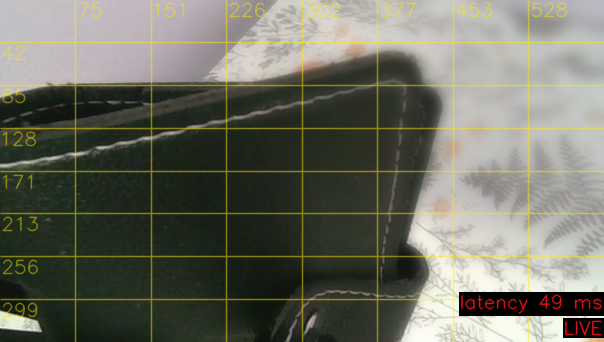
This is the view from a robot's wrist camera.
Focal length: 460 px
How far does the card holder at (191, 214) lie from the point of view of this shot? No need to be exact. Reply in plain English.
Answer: Measured from the camera, the card holder at (191, 214) is 70 millimetres away.
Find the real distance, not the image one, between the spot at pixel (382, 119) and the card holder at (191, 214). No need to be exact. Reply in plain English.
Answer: Straight-line distance, the spot at pixel (382, 119) to the card holder at (191, 214): 33 millimetres.
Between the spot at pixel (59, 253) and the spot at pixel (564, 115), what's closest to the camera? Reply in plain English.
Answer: In the depth comparison of the spot at pixel (59, 253) and the spot at pixel (564, 115), the closer one is the spot at pixel (59, 253).
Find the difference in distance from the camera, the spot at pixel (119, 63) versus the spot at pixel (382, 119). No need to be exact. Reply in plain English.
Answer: The front-to-back separation from the spot at pixel (382, 119) back to the spot at pixel (119, 63) is 433 millimetres.
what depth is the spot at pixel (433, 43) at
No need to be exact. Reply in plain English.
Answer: From the lens, the spot at pixel (433, 43) is about 471 millimetres away.
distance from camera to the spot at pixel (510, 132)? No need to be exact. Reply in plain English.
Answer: From the lens, the spot at pixel (510, 132) is about 389 millimetres away.
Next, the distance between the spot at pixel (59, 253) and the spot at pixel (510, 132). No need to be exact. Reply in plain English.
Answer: The distance of the spot at pixel (59, 253) from the spot at pixel (510, 132) is about 388 millimetres.
